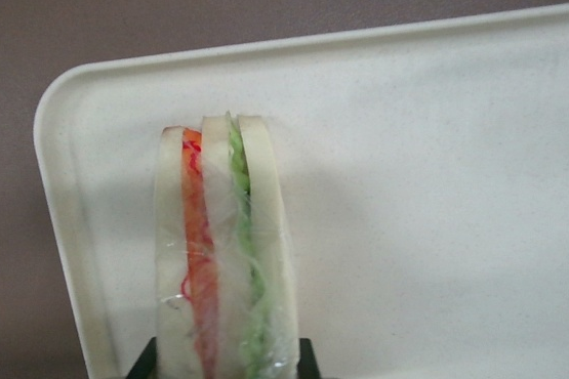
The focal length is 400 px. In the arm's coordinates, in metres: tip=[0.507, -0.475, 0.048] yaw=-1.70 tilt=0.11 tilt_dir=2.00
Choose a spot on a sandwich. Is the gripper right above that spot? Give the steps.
Sandwich: at (222, 304)
Where the gripper would land: (232, 355)
Gap right in the image ≈ 0.003 m
Gap up in the image ≈ 0.037 m
Image right, in the arm's axes = (cos(yaw), sin(yaw)) = (cos(-1.70), sin(-1.70)) = (-0.129, -0.992)
Image up, in the arm's axes = (-sin(yaw), cos(yaw)) = (0.992, -0.129)
Move = gap right × image right + gap up × image up = 0.003 × (-0.129, -0.992) + 0.037 × (0.992, -0.129) = (0.036, -0.008) m
New position = tip + move = (0.507, -0.475) + (0.036, -0.008) = (0.543, -0.483) m
Distance to move = √(0.036² + (-0.008)²) = 0.037 m
Lined up (within 0.02 m)? 0.037 ≥ 0.02, so no
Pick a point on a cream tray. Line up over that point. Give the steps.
Cream tray: at (423, 183)
Where the gripper would land: (232, 355)
Gap right in the image ≈ 0.084 m
Gap up in the image ≈ 0.065 m
Image right, in the arm's axes = (cos(yaw), sin(yaw)) = (cos(-1.70), sin(-1.70)) = (-0.129, -0.992)
Image up, in the arm's axes = (-sin(yaw), cos(yaw)) = (0.992, -0.129)
Move = gap right × image right + gap up × image up = 0.084 × (-0.129, -0.992) + 0.065 × (0.992, -0.129) = (0.054, -0.092) m
New position = tip + move = (0.507, -0.475) + (0.054, -0.092) = (0.561, -0.567) m
Distance to move = √(0.054² + (-0.092)²) = 0.107 m
Lined up already (within 0.02 m)? 0.107 ≥ 0.02, so no
